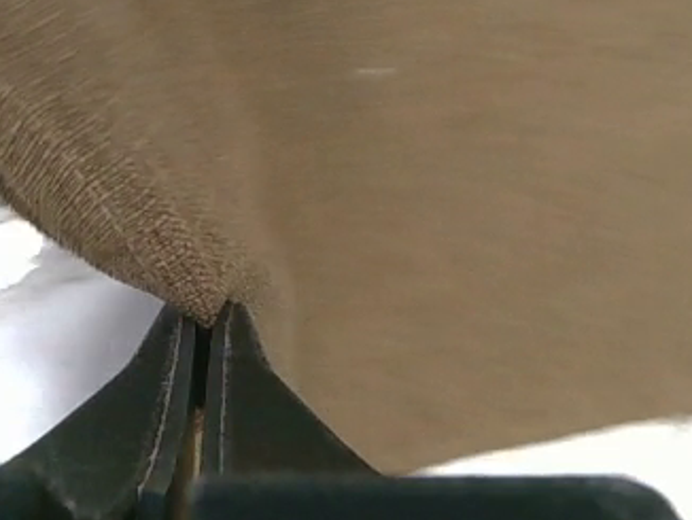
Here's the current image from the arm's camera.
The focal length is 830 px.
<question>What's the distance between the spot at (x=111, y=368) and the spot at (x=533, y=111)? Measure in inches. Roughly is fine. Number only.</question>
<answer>6</answer>
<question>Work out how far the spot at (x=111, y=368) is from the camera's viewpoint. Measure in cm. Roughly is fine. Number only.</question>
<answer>25</answer>
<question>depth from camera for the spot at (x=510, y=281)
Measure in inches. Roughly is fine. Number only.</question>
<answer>11</answer>
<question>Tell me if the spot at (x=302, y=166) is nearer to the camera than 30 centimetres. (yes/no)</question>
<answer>Yes.</answer>
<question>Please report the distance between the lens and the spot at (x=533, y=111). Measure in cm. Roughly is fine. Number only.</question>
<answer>24</answer>
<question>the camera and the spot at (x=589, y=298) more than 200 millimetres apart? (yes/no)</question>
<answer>Yes.</answer>
